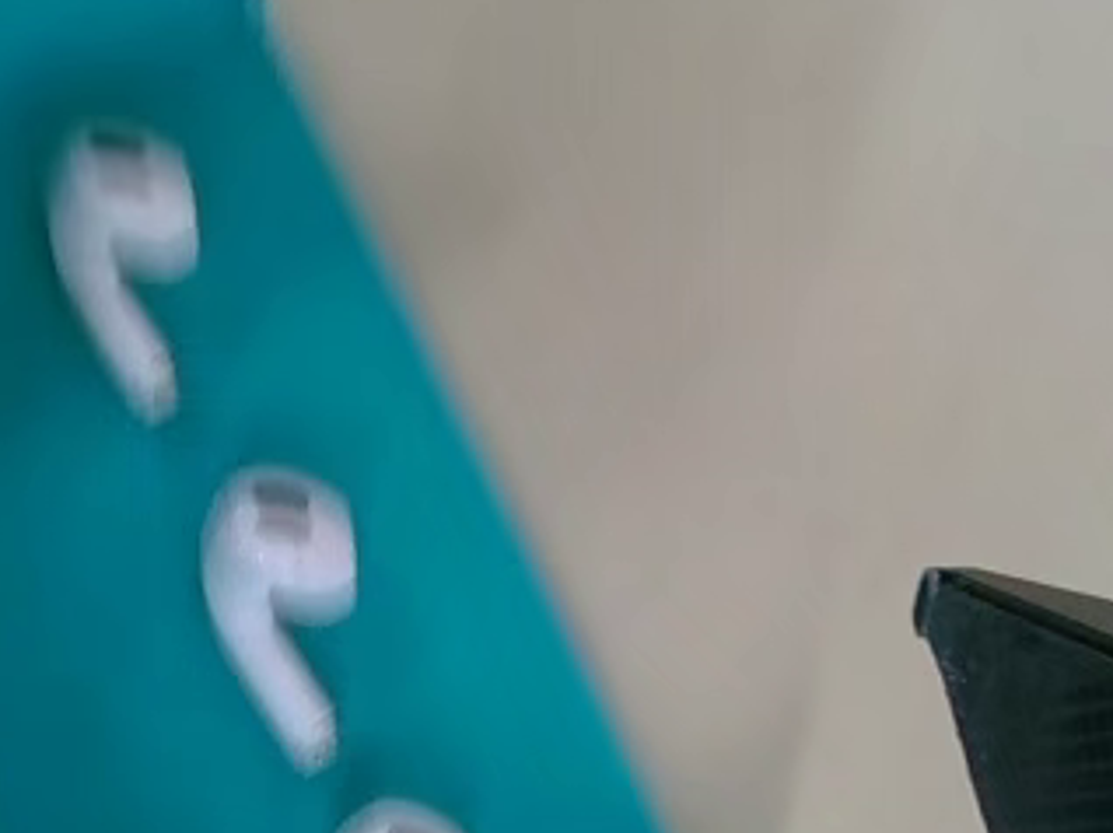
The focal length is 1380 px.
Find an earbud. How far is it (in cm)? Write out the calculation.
Location: (120, 208)
Endpoints: (124, 127), (124, 393)
Size in pixels = 393 - 127 = 266 px
Real size ≈ 4.0 cm
Distance = focal length · real size / size in pixels = 1380 · 4.0 / 266 = 20.8 cm
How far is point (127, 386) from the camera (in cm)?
19.6
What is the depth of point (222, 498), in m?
0.195
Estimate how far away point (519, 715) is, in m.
0.194
